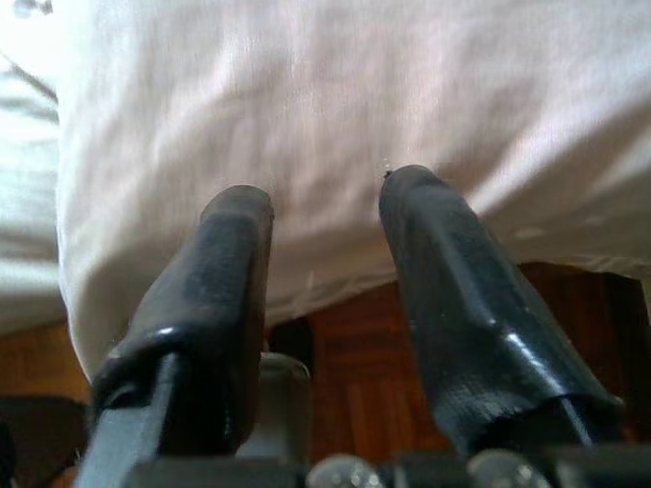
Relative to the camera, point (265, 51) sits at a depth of 13 cm.
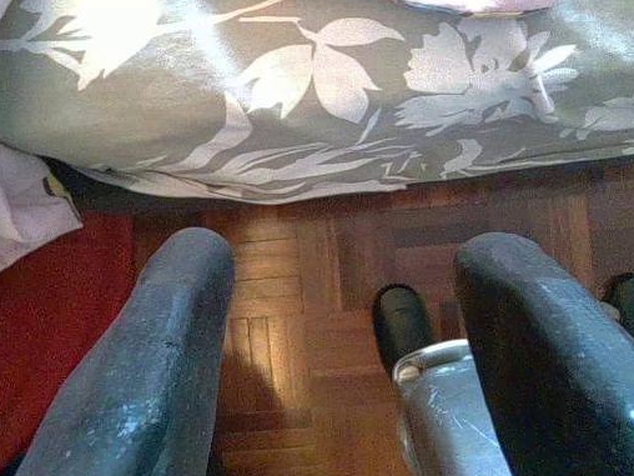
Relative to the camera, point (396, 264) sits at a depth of 67 cm.
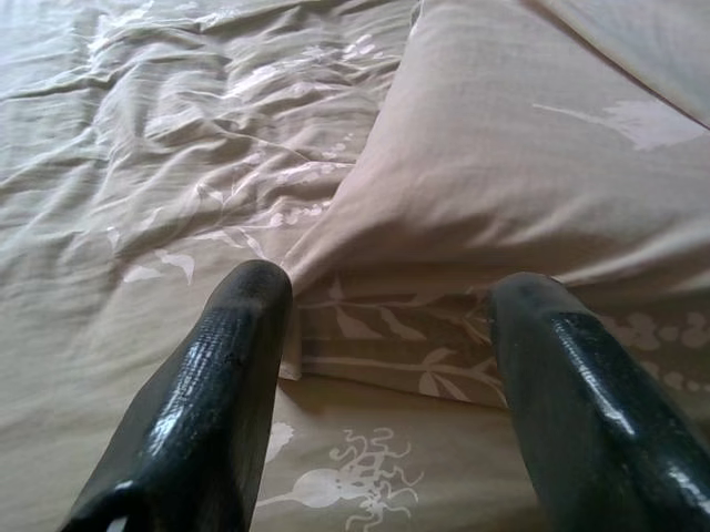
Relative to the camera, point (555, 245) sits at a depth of 24 cm.
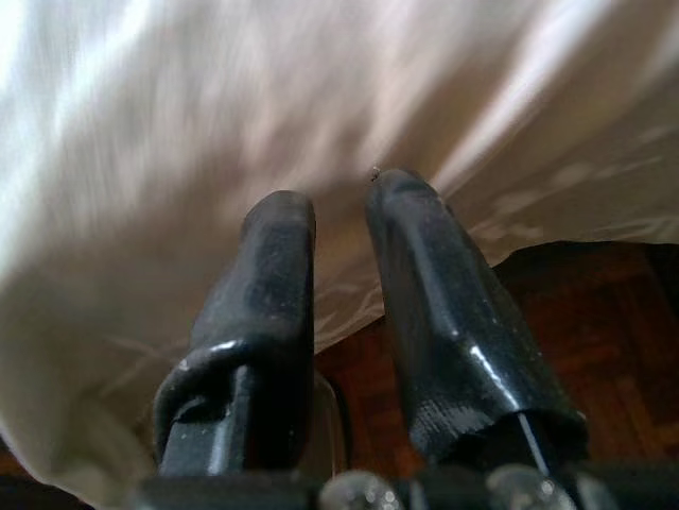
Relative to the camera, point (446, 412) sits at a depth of 6 cm.
